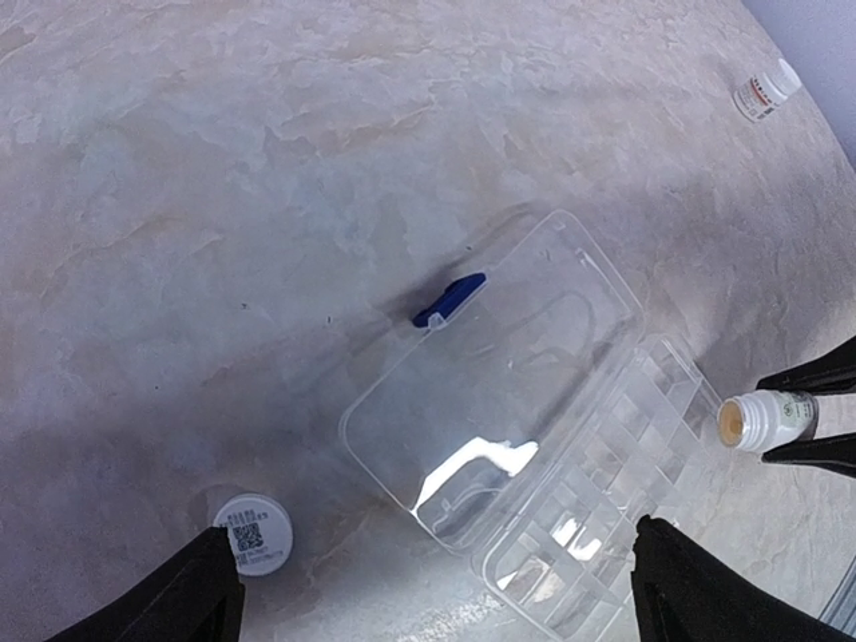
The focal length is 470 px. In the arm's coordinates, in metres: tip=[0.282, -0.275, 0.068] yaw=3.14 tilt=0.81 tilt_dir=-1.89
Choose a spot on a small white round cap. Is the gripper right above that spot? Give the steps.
Small white round cap: pixel (257, 522)
Going straight down, the gripper lands at: (379, 524)
Offset right in the picture ~ -0.040 m
Offset up in the picture ~ 0.002 m
Picture right, in the arm's axes = (cos(yaw), sin(yaw)) = (cos(3.14), sin(3.14)) = (-1.000, 0.002)
Picture up, in the arm's axes = (-sin(yaw), cos(yaw)) = (-0.002, -1.000)
Move = offset right * picture right + offset up * picture up = -0.040 * (-1.000, 0.002) + 0.002 * (-0.002, -1.000) = (0.040, -0.002) m
New position = tip + move = (0.282, -0.275) + (0.040, -0.002) = (0.322, -0.277) m
Length of the move = sqrt(0.040**2 + (-0.002)**2) = 0.040 m
Lined up (within 0.02 m)? 0.040 >= 0.02, so no
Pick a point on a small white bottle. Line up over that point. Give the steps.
Small white bottle: pixel (765, 92)
Going straight down, the gripper lands at: (379, 524)
Offset right in the picture ~ 0.299 m
Offset up in the picture ~ 0.276 m
Picture right, in the arm's axes = (cos(yaw), sin(yaw)) = (cos(3.14), sin(3.14)) = (-1.000, 0.002)
Picture up, in the arm's axes = (-sin(yaw), cos(yaw)) = (-0.002, -1.000)
Move = offset right * picture right + offset up * picture up = 0.299 * (-1.000, 0.002) + 0.276 * (-0.002, -1.000) = (-0.300, -0.275) m
New position = tip + move = (0.282, -0.275) + (-0.300, -0.275) = (-0.018, -0.550) m
Length of the move = sqrt((-0.300)**2 + (-0.275)**2) = 0.407 m
Lined up to begin with (within 0.02 m)? 0.407 >= 0.02, so no
